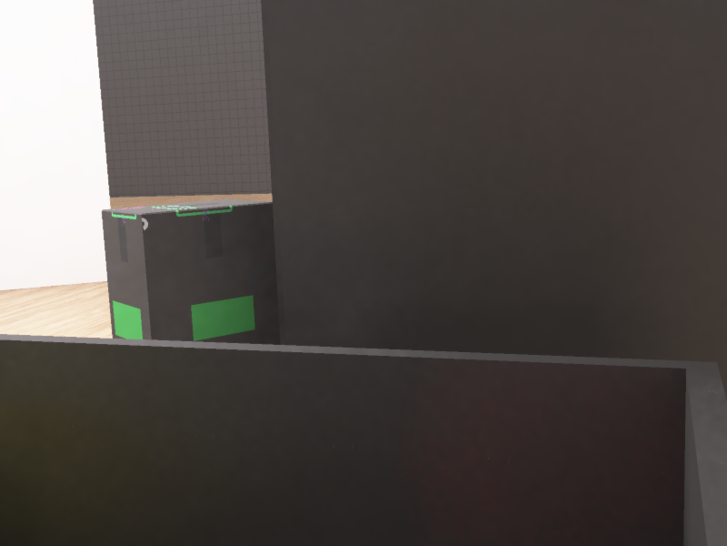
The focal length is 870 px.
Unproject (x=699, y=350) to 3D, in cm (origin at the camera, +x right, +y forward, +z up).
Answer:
(17.2, 44.4, -4.0)

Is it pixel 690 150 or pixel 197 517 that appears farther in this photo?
pixel 690 150

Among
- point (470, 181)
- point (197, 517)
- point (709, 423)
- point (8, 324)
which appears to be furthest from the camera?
point (8, 324)

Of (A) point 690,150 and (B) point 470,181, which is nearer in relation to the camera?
(A) point 690,150

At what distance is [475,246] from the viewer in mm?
467

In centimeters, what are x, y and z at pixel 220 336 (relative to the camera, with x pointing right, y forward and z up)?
(-9.0, 54.7, -4.0)

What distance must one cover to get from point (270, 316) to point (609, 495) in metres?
0.29

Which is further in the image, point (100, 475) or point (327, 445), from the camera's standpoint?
point (100, 475)

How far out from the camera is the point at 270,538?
375mm

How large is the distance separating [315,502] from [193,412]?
0.07m

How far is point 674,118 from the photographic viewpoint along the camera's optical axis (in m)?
0.43

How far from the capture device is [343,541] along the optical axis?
1.193 feet

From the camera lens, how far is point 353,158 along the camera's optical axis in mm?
477

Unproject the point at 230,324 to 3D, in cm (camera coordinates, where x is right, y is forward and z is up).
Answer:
(-8.5, 55.0, -3.3)

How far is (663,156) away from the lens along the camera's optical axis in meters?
0.43

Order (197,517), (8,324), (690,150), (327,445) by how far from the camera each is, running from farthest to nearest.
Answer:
(8,324) → (690,150) → (197,517) → (327,445)

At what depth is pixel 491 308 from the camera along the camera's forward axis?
18.50 inches

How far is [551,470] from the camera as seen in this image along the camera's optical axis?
0.33 m

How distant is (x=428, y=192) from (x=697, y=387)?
214 mm

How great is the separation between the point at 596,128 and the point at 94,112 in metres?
1.05

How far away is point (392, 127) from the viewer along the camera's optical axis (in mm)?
469

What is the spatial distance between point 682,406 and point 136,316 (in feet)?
1.11

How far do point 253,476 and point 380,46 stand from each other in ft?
0.77
